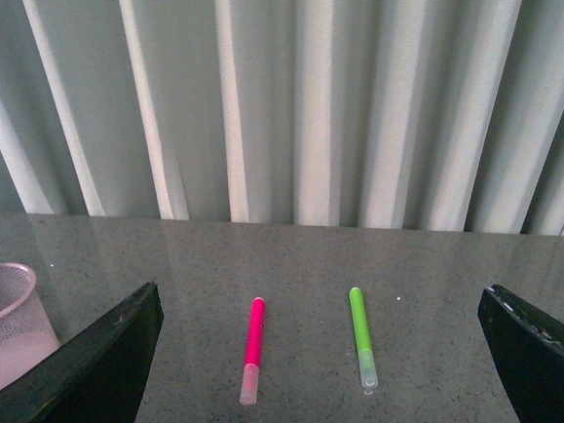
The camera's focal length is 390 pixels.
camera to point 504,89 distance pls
Roughly 52.8 cm from the viewpoint.
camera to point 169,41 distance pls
Roughly 52.7 cm from the viewpoint.
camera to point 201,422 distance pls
Roughly 34.9 cm from the viewpoint.
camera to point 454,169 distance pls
Roughly 56.6 cm from the viewpoint.
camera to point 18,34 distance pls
Roughly 54.9 cm from the viewpoint.
